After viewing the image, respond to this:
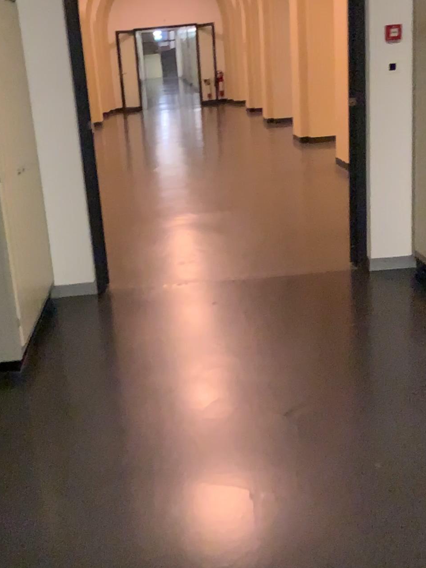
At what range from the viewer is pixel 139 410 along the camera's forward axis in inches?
123

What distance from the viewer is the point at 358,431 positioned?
286cm

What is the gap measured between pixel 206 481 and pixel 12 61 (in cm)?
268

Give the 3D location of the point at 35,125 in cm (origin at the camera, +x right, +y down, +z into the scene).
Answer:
(-106, -95, 418)

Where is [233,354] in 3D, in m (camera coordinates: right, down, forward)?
(0.10, 0.35, 3.63)

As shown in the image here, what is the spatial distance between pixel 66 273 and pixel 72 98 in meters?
1.11

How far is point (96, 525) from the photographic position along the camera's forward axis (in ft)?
7.84

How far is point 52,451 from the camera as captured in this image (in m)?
2.83

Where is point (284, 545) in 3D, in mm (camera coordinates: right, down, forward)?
(215, 795, 2265)

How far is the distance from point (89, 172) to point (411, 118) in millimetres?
1993

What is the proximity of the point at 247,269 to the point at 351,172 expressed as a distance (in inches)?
36.9

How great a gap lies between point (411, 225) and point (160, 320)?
5.33 ft

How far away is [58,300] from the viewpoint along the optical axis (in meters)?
4.54

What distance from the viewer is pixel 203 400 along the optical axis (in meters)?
3.17

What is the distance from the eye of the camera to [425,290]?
14.4 feet

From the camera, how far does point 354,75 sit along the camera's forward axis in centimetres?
444

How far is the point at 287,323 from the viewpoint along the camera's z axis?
397 cm
